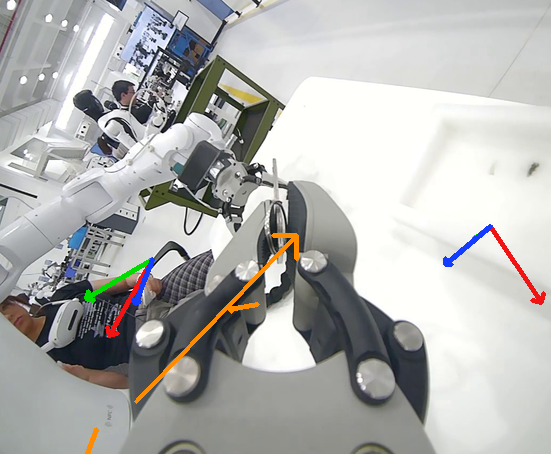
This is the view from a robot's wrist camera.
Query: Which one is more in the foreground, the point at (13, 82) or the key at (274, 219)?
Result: The key at (274, 219)
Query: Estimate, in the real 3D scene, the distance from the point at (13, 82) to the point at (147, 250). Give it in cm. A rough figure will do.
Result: 409 centimeters
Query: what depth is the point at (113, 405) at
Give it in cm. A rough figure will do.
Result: 48 centimeters
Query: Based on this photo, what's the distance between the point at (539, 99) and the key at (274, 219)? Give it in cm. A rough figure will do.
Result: 113 centimeters
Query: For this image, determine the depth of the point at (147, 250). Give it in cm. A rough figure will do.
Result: 362 centimeters
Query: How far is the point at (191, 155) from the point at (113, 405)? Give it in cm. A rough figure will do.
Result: 47 centimeters
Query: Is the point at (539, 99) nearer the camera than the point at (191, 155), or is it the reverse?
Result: The point at (191, 155)
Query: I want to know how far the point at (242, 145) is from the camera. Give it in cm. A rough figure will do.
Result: 139 centimeters
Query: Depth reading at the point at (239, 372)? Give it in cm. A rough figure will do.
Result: 7 centimeters
